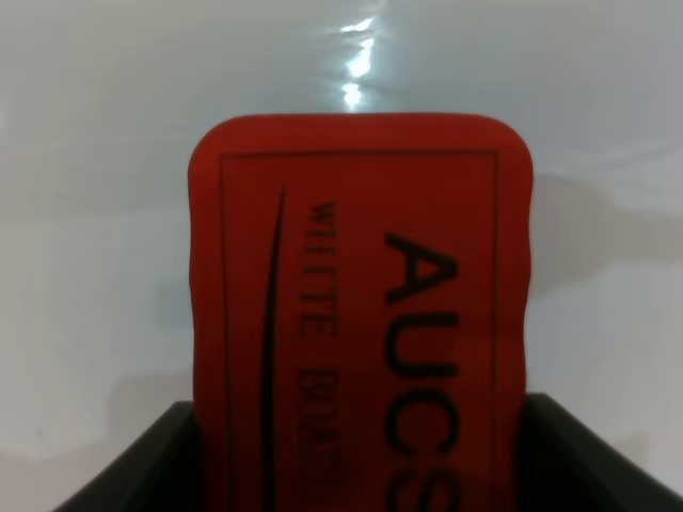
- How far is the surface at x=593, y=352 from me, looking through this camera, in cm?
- ~15.9 cm
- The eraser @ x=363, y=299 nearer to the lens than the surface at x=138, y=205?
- Yes
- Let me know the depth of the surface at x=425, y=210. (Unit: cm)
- ~9.7 cm
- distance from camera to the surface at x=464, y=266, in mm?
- ~98 mm
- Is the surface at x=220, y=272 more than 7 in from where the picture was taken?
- No
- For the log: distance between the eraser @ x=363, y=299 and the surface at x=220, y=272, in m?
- ~0.022 m
